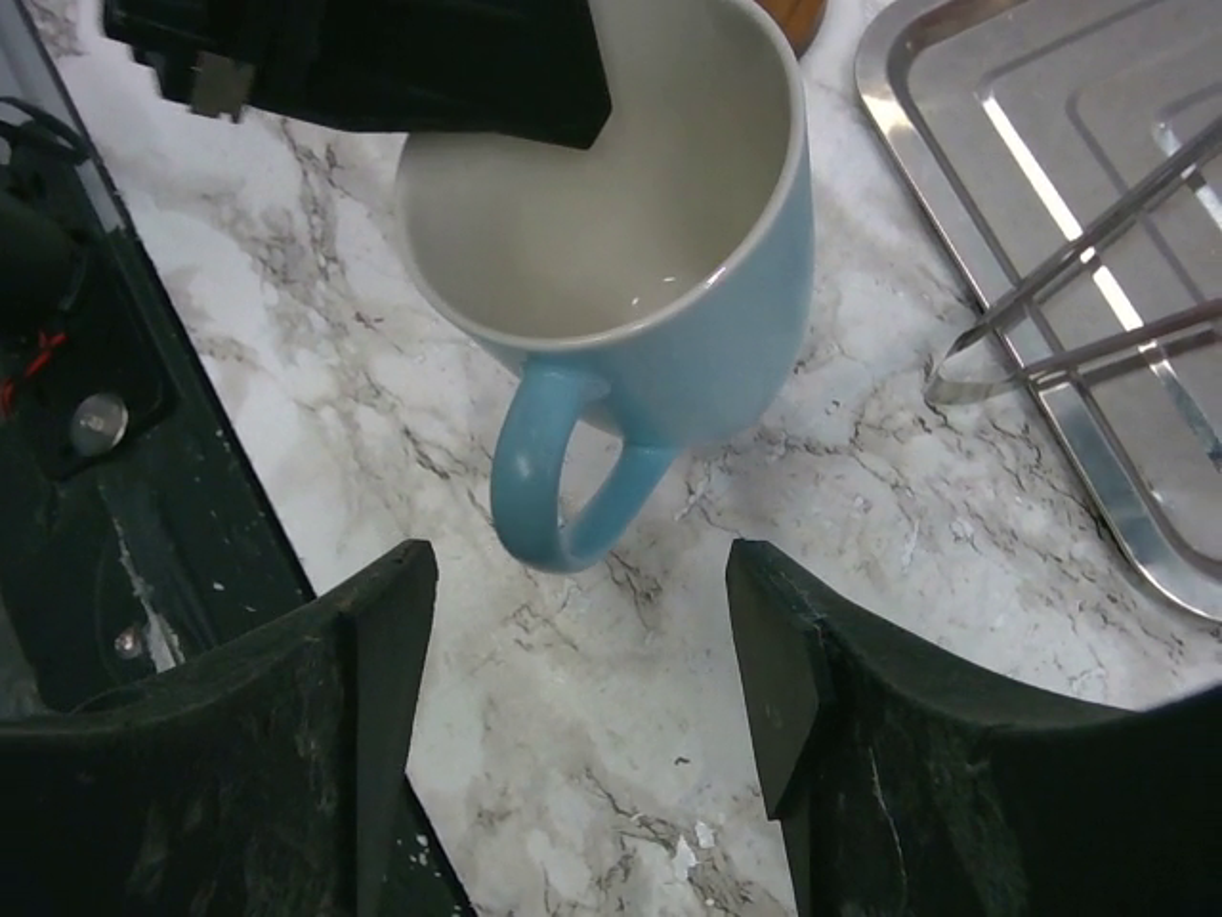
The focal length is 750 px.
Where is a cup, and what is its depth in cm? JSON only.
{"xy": [634, 272], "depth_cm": 19.5}
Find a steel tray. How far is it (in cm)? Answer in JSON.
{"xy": [1020, 113], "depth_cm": 28.3}
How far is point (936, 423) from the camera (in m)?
0.26
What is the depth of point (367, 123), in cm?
13.5
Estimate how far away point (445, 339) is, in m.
0.32
